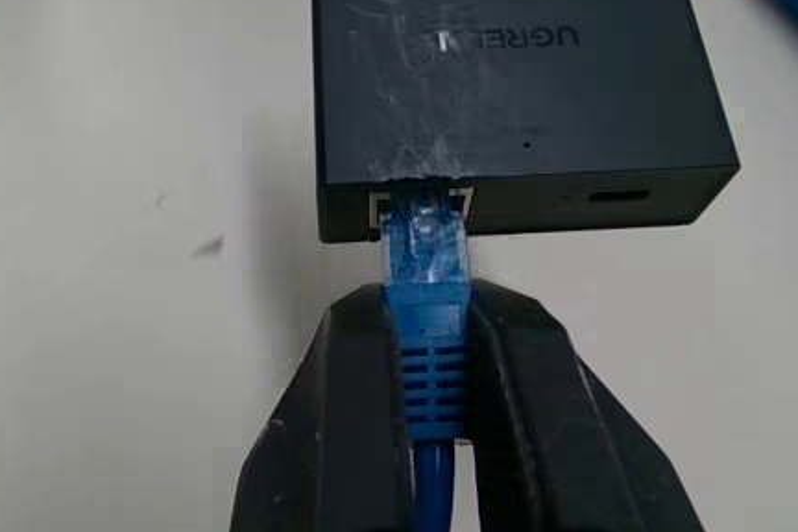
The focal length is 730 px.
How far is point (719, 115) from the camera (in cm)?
9.5
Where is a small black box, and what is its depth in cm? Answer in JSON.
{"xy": [514, 65], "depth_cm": 9.9}
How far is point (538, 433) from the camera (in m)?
0.065
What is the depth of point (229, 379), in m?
0.150
